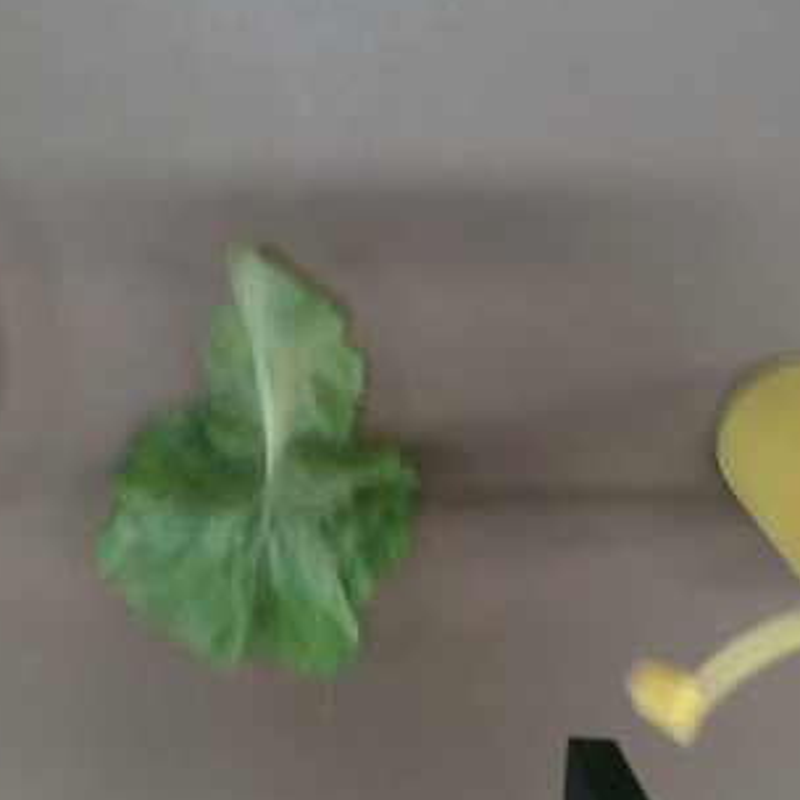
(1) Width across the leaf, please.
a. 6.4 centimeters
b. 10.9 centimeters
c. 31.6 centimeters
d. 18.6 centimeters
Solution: b
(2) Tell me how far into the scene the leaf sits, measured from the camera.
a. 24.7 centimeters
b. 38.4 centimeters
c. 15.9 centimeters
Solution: b
